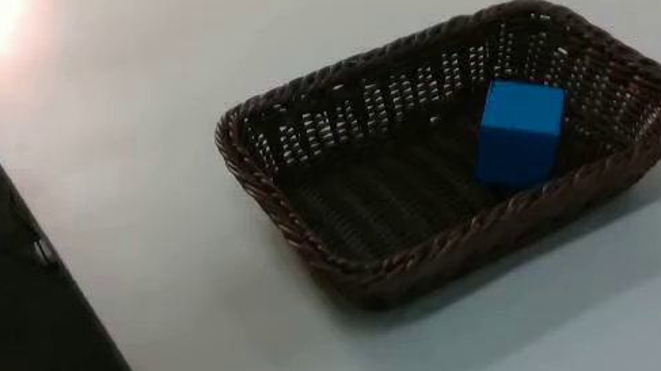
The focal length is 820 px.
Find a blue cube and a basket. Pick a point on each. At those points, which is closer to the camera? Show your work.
Blue cube: pixel (524, 114), depth: about 54.7 cm
Basket: pixel (354, 152), depth: about 61.4 cm
Comparison: 54.7 < 61.4
Closer to the camera: blue cube
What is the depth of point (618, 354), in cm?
48.9
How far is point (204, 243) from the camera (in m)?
0.568
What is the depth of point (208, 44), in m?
0.747
